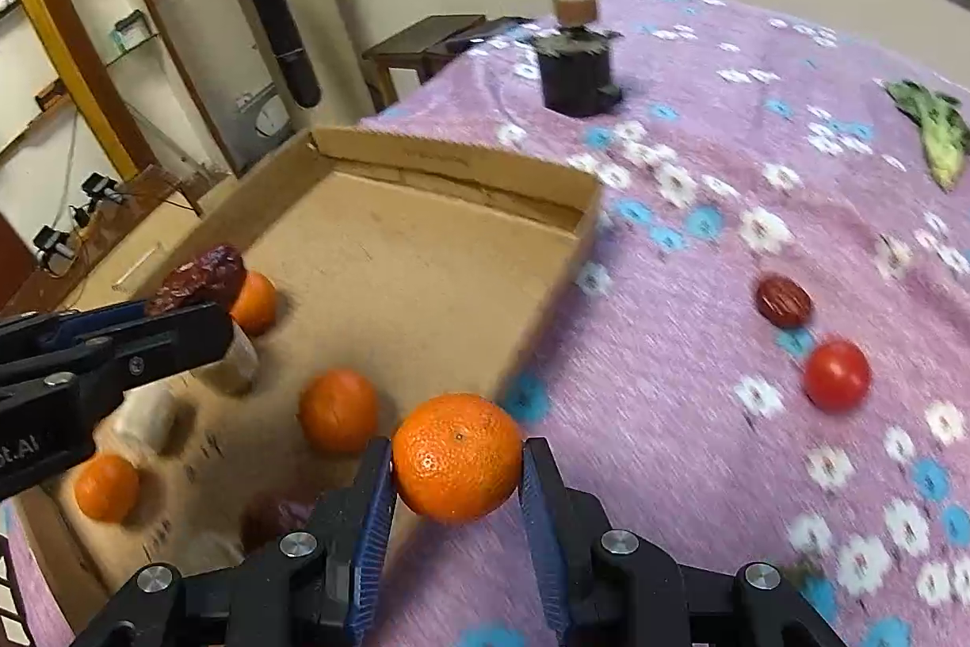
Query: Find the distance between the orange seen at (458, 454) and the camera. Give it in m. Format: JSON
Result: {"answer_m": 0.106}
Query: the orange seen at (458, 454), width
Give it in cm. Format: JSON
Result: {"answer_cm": 3.0}
